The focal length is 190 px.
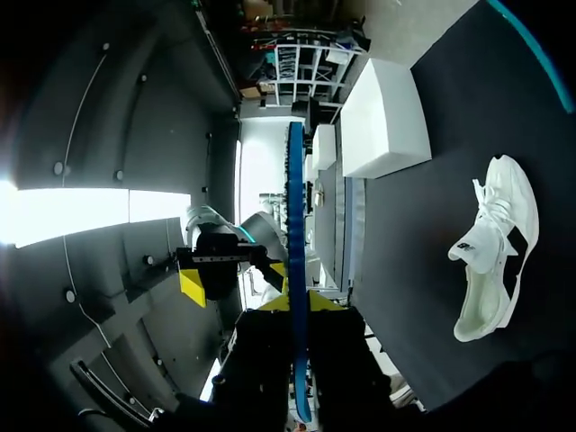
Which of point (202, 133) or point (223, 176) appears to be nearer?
point (202, 133)

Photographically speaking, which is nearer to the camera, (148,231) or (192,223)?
(192,223)

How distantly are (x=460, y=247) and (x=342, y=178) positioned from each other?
45.58 inches

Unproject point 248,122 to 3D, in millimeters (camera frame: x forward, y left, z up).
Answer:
(4428, 1411, 2641)

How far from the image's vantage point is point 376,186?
2.428 ft

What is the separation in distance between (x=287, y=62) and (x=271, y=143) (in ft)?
7.257

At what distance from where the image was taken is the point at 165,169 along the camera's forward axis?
2.660 metres

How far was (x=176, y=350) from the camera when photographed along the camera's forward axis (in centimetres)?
244.4

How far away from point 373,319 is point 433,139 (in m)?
0.738

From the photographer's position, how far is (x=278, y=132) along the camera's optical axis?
4.436 meters

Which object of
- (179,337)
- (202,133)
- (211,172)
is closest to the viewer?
(179,337)

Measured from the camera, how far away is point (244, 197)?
4.626 m

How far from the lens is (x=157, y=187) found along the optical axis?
2.508 m

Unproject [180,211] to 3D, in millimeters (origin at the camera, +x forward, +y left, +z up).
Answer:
(2004, 1507, 131)

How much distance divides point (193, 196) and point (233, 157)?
142.7cm

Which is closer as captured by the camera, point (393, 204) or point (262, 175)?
point (393, 204)

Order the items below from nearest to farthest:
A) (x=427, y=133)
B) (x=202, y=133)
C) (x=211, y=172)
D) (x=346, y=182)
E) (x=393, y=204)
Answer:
(x=427, y=133) → (x=393, y=204) → (x=346, y=182) → (x=202, y=133) → (x=211, y=172)

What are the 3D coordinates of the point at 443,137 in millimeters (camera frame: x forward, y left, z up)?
(324, -339, 202)

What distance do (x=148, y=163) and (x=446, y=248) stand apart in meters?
3.452

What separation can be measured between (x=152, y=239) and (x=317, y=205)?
105.19 inches

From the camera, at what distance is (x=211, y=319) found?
4.335 meters

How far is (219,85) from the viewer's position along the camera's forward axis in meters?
3.101

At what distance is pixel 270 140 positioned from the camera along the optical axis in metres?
4.463
